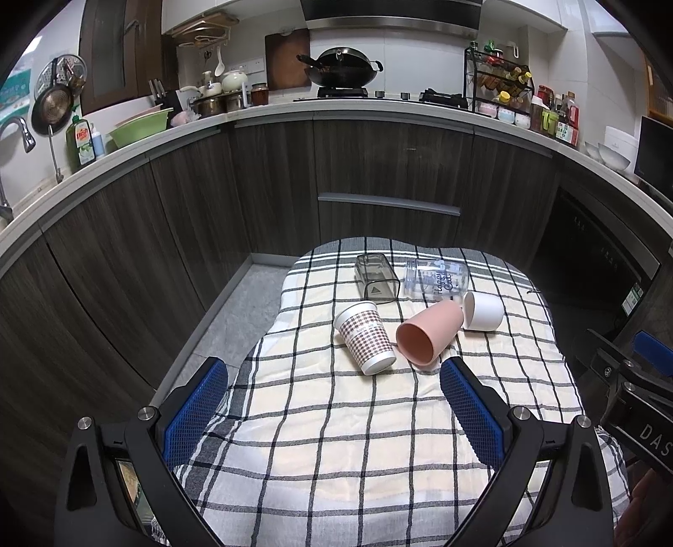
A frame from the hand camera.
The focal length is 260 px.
> If this shot were printed on clear film and looked at from the front, would the patterned paper cup at pixel (x=358, y=323) appear on the left or right of the white cup at pixel (x=482, y=310)?
(A) left
(B) right
(A) left
> If a plate must go to the right of both the white cup at pixel (x=482, y=310) and the patterned paper cup at pixel (x=358, y=323) in the image, which one must it go beside, the white cup at pixel (x=482, y=310) or the patterned paper cup at pixel (x=358, y=323)?
(A) the patterned paper cup
(B) the white cup
(B) the white cup
